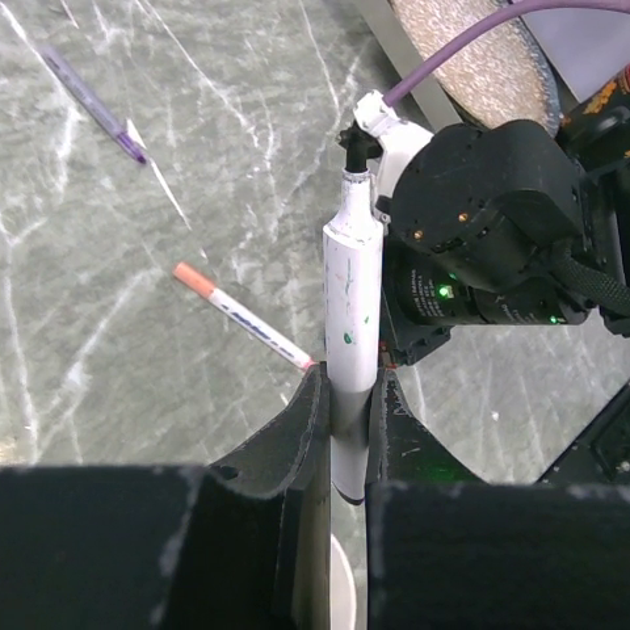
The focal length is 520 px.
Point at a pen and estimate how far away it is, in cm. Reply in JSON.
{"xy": [57, 62], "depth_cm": 36.7}
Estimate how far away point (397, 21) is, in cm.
48.0
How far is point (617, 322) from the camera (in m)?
0.234
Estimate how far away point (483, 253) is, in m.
0.216
